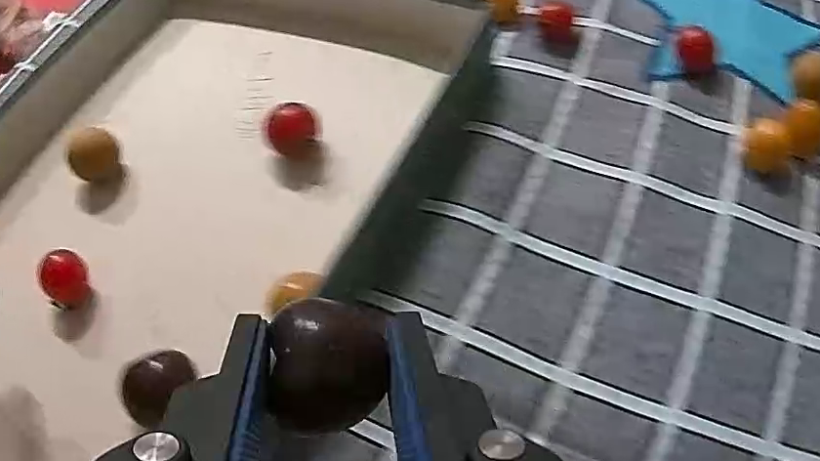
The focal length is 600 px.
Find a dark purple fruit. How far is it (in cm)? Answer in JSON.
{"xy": [330, 351], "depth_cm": 11.1}
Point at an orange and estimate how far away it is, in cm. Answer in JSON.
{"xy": [807, 121], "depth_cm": 18.5}
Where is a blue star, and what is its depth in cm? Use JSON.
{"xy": [754, 33], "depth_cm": 23.9}
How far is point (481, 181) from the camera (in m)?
0.23
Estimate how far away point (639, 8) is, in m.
0.27
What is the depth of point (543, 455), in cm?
7.1
